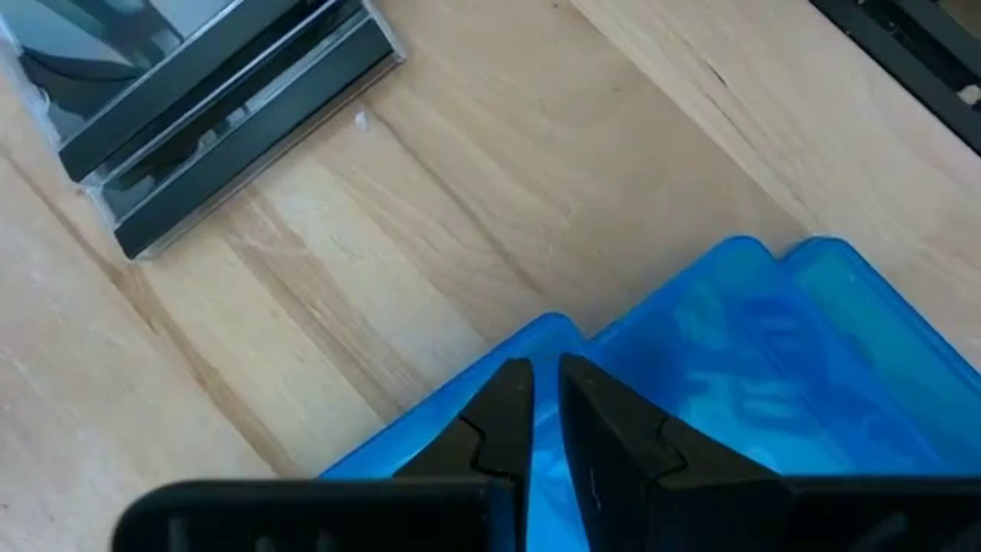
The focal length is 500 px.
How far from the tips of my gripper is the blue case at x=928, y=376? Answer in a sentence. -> Measured at the fingertips, my distance to the blue case at x=928, y=376 is 10 centimetres.
